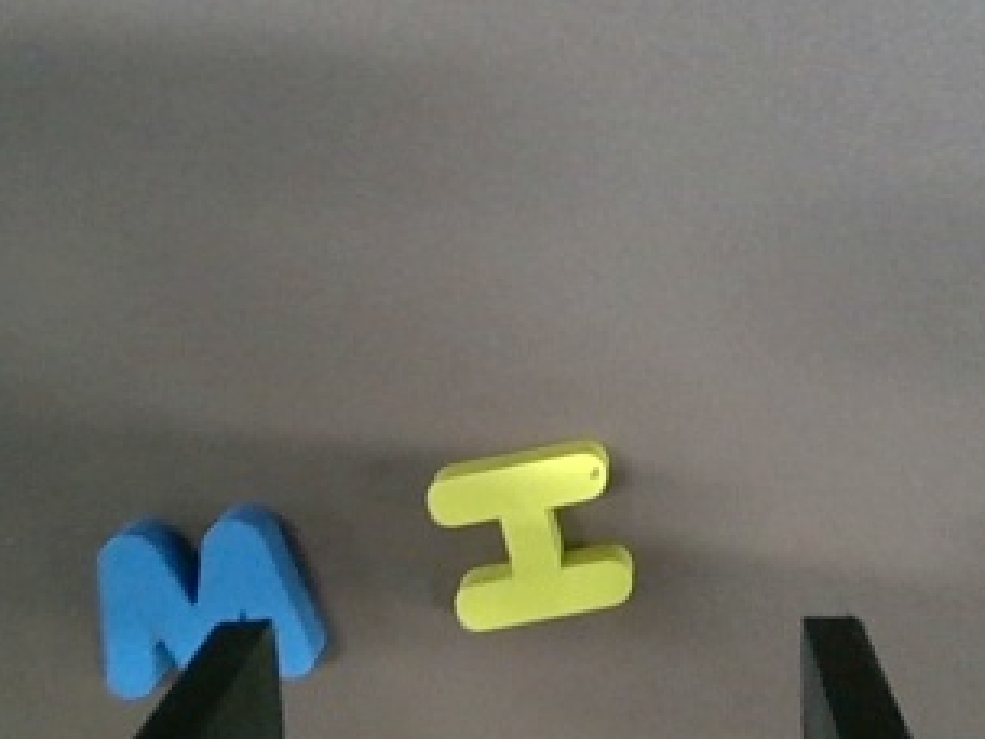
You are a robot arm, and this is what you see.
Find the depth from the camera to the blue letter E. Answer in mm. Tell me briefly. Estimated at 221 mm.
